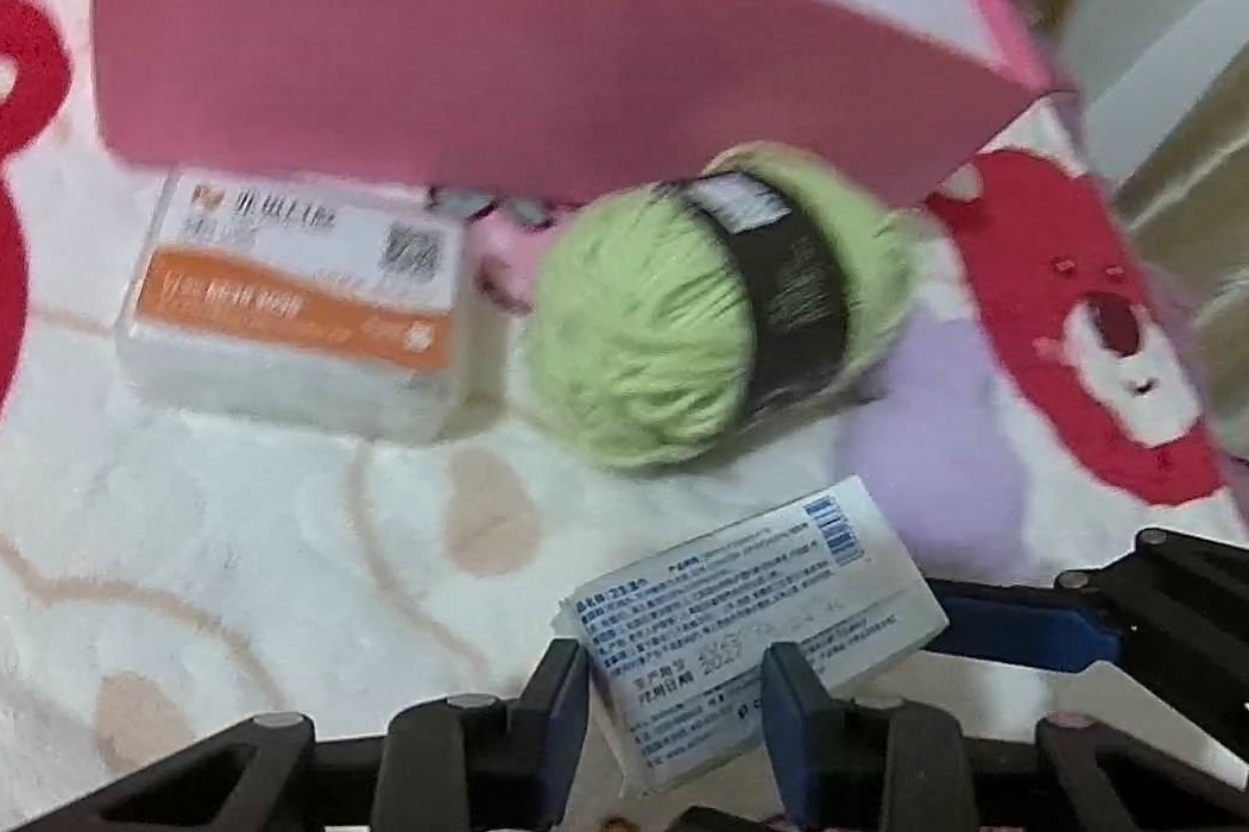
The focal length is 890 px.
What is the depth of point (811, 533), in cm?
18.1
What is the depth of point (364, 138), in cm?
23.8
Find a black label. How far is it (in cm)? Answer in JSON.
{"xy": [781, 256], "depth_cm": 22.1}
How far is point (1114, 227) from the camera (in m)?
0.454
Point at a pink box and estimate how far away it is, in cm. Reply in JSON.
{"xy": [437, 14], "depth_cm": 19.8}
